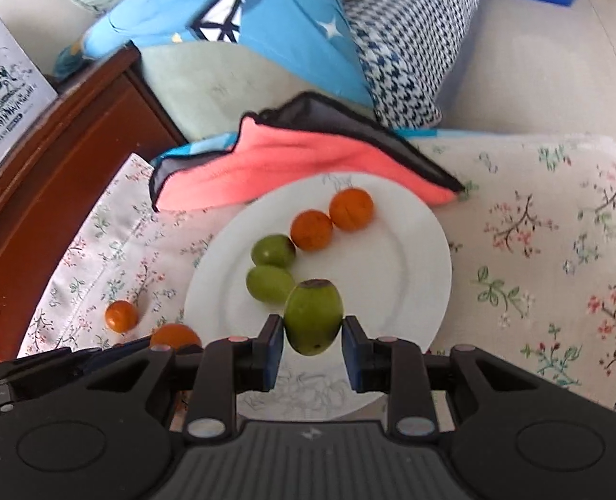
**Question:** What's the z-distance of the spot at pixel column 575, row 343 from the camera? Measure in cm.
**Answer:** Roughly 16.4 centimetres.

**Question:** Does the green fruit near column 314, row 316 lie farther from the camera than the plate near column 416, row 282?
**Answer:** No

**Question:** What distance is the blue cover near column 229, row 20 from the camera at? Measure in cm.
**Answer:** Depth: 30.3 centimetres.

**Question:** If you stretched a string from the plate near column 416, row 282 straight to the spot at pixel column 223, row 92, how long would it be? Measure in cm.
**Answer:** I get 34.0 centimetres.

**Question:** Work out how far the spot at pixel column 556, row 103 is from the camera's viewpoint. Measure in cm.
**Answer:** Maybe 68.8 centimetres.

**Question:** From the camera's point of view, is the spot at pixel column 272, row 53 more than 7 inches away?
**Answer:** Yes

